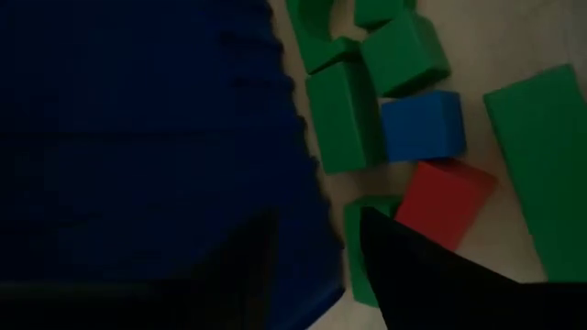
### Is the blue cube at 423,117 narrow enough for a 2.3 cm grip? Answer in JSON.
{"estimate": false}

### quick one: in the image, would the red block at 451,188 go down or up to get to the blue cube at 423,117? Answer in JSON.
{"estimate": "up"}

